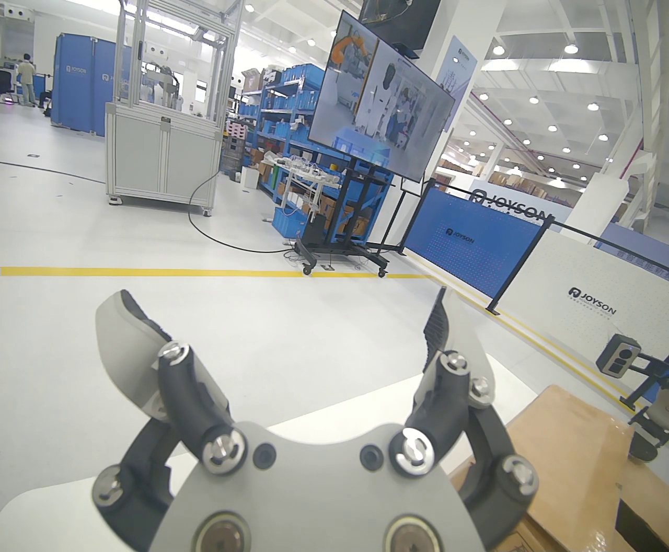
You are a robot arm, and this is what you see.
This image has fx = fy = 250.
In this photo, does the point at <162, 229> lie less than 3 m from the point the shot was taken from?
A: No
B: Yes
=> B
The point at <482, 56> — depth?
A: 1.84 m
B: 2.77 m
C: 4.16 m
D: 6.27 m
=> B
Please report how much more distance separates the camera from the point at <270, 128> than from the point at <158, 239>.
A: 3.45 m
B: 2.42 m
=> B
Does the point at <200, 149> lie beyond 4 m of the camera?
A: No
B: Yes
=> A
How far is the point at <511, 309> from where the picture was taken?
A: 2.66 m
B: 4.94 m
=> A
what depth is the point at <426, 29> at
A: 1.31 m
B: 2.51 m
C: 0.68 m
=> B
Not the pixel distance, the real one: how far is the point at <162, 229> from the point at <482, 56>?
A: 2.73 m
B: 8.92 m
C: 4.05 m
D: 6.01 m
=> C
